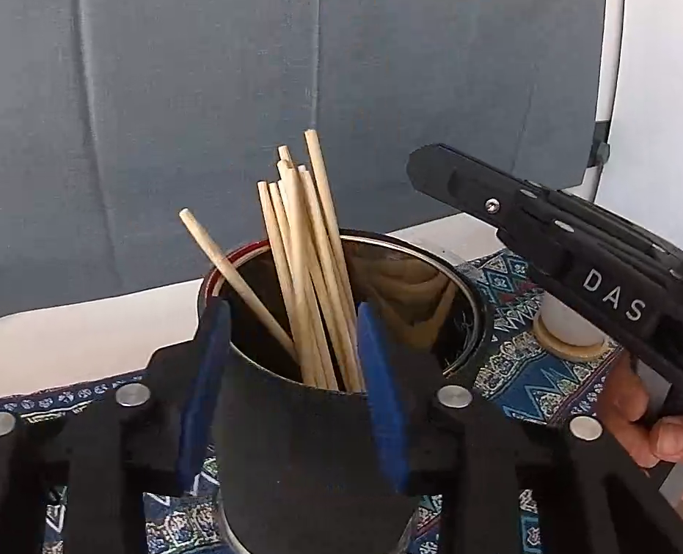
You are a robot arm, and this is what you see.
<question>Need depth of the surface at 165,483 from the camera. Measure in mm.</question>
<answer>Around 68 millimetres.</answer>
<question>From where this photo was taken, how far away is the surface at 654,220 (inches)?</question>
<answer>That's 28.2 inches.</answer>
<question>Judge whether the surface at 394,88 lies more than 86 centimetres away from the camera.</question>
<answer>no</answer>
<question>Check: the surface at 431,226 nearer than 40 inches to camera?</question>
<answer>yes</answer>
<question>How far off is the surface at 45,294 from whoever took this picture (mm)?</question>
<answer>The camera is 344 millimetres from the surface at 45,294.</answer>
